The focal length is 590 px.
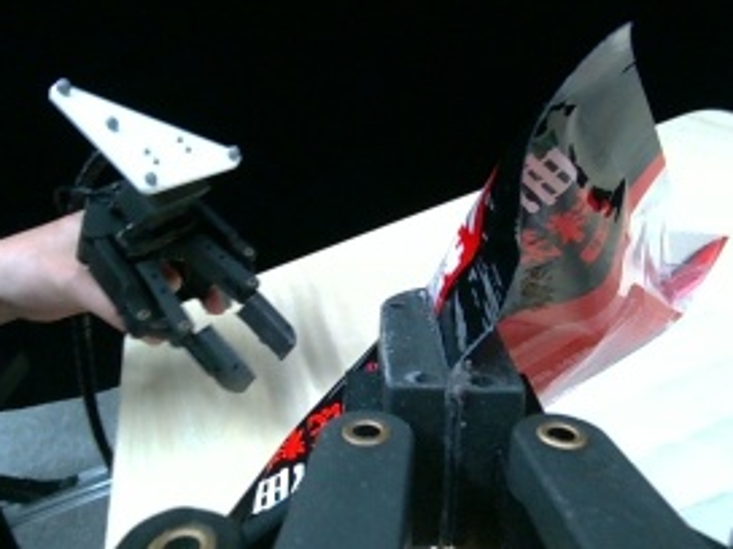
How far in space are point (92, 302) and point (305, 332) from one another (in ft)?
0.487

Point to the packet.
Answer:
(553, 224)

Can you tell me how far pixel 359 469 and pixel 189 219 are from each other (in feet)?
1.042

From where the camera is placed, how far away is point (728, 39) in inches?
44.02

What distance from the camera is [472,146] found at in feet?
3.501

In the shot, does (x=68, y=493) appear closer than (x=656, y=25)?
No

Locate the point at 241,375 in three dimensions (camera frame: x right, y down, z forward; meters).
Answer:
(-0.068, 0.056, 0.319)

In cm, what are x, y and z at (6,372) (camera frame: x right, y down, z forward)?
(-24.2, 6.7, 39.1)

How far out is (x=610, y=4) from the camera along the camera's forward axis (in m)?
1.027

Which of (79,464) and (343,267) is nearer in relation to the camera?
(343,267)

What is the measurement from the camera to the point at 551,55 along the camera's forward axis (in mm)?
1036

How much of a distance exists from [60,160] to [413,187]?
601 millimetres

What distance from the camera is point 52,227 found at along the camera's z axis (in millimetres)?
364

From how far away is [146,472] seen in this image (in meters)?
0.355

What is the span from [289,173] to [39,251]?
26.96 inches

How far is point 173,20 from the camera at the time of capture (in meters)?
0.905

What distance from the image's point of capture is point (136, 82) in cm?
93.0

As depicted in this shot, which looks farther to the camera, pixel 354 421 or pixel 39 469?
pixel 39 469
